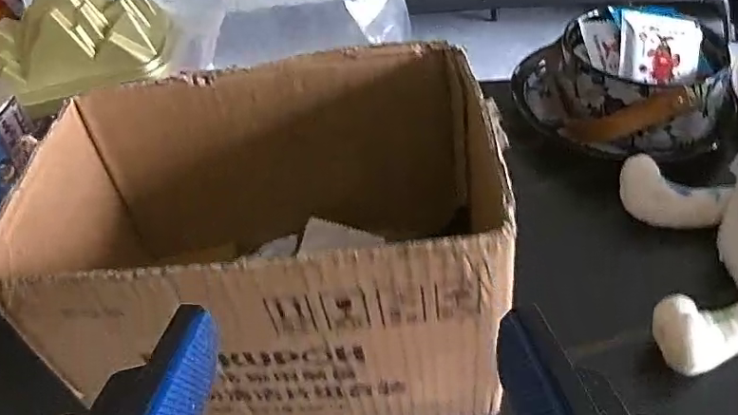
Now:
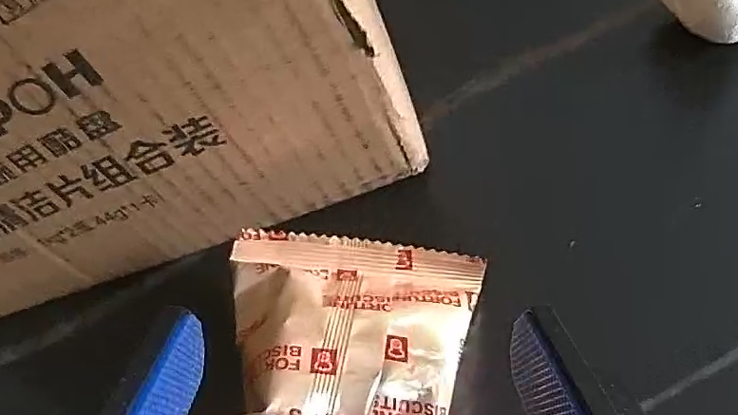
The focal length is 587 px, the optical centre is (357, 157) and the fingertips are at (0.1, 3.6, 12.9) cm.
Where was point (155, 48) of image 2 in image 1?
[402, 355]
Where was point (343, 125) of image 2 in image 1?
[469, 397]
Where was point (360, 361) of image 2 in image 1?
out of view
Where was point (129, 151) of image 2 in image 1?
[351, 386]
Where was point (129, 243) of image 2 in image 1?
out of view
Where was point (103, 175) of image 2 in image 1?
[325, 392]
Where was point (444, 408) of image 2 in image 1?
out of view
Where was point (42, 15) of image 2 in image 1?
[355, 332]
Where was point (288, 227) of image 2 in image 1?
out of view
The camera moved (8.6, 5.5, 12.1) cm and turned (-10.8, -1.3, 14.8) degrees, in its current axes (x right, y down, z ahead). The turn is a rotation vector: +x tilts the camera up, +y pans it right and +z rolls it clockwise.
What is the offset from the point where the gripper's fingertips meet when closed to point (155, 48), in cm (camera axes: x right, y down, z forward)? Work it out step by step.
In image 1: (402, 355)
Lens distortion: small
Corrected for the turn = (402, 355) rotated by (10.8, 1.3, -14.8) degrees = (447, 221)
Disparity in x = 447 − 155 = 292 px
Pixels from centre = 447 − 357 = 90 px
Depth = (focal length × move right − pixels from centre × move ahead) ÷ disparity = (587 × 8.6 − 90 × 12.1) ÷ 292 = (5048.2 − 1089) ÷ 292 = 3959.2 ÷ 292 = 13.6 cm
Right of the camera ≈ -5.0 cm
Down from the camera ≈ -2.7 cm
From the fingertips = (right, down, depth) − fingertips = (-5.0, -2.7, 13.6) − (0.1, 3.6, 12.9) = (-5.1, -6.3, 0.7) cm
Between the fingers? no
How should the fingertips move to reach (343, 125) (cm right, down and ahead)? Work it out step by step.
In image 1: (469, 397)
Lens distortion: too large to triangulate
Estimated depth ≈ 15.9 cm
Right of the camera = (x − centre x) × depth ÷ focal length = (343 − 357) × 15.9 ÷ 587 = -0.4 cm
Down from the camera = (y − centre y) × depth ÷ focal length = (125 − 157) × 15.9 ÷ 587 = -0.9 cm
From the fingertips = (right, down, depth) − fingertips = (-0.4, -0.9, 15.9) − (0.1, 3.6, 12.9) = (-0.5, -4.5, 3.0) cm
Between the fingers? no
